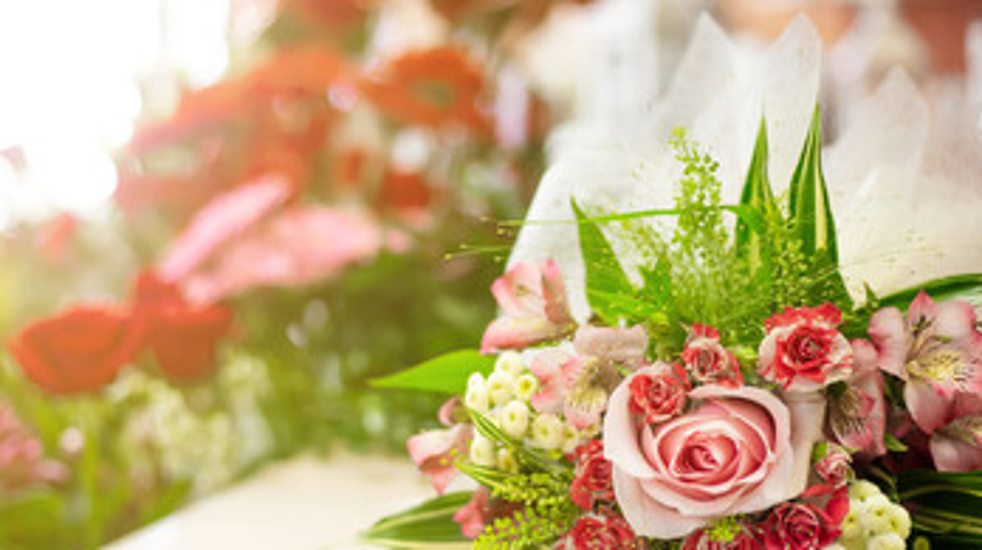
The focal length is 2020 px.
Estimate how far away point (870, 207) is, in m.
0.875
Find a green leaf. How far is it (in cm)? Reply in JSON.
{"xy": [980, 289], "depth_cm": 82.8}
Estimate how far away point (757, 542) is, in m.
0.793
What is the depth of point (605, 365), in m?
0.816
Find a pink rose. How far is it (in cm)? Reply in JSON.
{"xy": [709, 458], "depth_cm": 78.5}
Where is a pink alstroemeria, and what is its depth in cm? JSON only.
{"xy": [935, 359], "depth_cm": 79.7}
